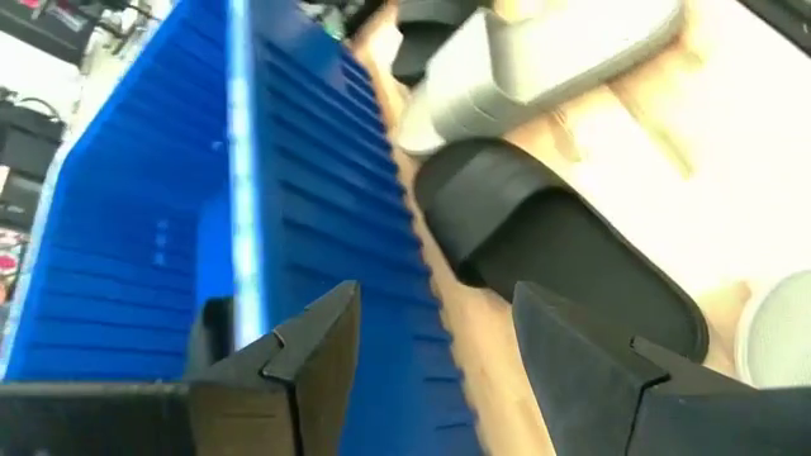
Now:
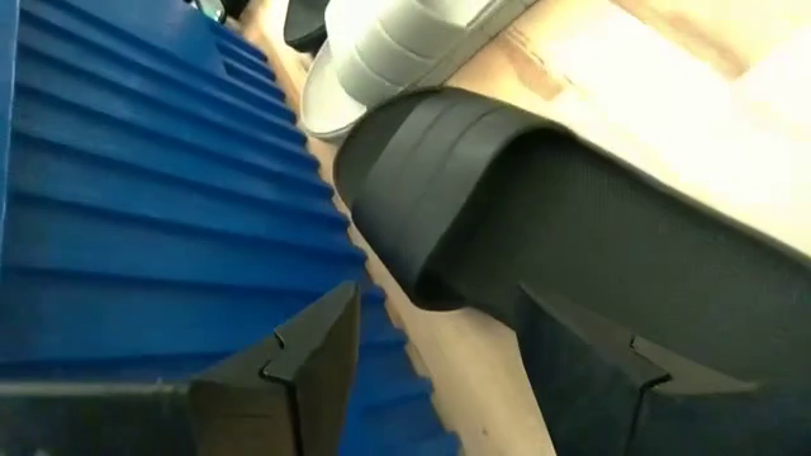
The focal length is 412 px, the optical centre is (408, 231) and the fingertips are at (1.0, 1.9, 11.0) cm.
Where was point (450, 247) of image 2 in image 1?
[484, 248]
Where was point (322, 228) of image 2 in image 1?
[393, 216]
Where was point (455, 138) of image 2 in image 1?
[502, 182]
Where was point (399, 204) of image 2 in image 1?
[457, 215]
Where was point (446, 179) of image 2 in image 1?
[490, 207]
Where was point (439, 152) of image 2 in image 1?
[489, 189]
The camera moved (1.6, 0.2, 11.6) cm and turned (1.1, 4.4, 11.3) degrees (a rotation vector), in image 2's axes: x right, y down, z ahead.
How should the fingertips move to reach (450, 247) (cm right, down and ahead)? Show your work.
Match in image 1: (484, 248)
Lens distortion: small
Corrected for the turn = (484, 248) rotated by (-1.1, -4.4, -11.3) degrees = (455, 244)
Disparity in x = 455 - 450 = 5 px, too small to triangulate
Depth: about 20.1 cm
Right of the camera = (x - centre x) * depth / focal length = (450 - 408) * 20.1 / 412 = 2.0 cm
Down from the camera = (y - centre y) * depth / focal length = (247 - 231) * 20.1 / 412 = 0.8 cm
Offset = (right, down, depth) - fingertips = (2.0, 0.8, 20.1) - (1.0, 1.9, 11.0) = (1.0, -1.1, 9.1) cm
Would closing now pinch that exact spot? no
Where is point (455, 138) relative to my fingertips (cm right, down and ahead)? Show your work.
Match in image 1: (502, 182)
Lens distortion: small
Corrected for the turn = (502, 182) rotated by (-1.1, -4.4, -11.3) degrees = (459, 176)
Disparity in y = 176 - 138 = 38 px
Pixels from centre = 176 - 231 = -55 px
Depth = (focal length * move down - pixels from centre * move ahead) / disparity = (412 * 0.2 - (-55) * 11.6) / 38 = (82.4 - (-638)) / 38 = 720.4 / 38 = 19.0 cm
Right of the camera = (x - centre x) * depth / focal length = (455 - 408) * 19.0 / 412 = 2.2 cm
Down from the camera = (y - centre y) * depth / focal length = (138 - 231) * 19.0 / 412 = -4.3 cm
Offset = (right, down, depth) - fingertips = (2.2, -4.3, 19.0) - (1.0, 1.9, 11.0) = (1.2, -6.2, 8.0) cm
Would closing now pinch that exact spot? no
